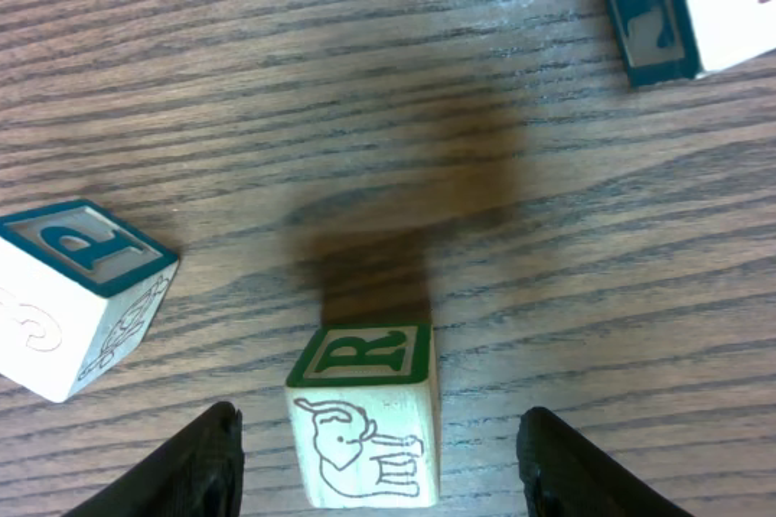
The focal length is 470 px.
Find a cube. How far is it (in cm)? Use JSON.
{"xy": [65, 279], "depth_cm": 9.3}
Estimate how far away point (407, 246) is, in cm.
11.4
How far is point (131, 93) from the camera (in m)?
0.110
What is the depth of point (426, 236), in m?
0.113
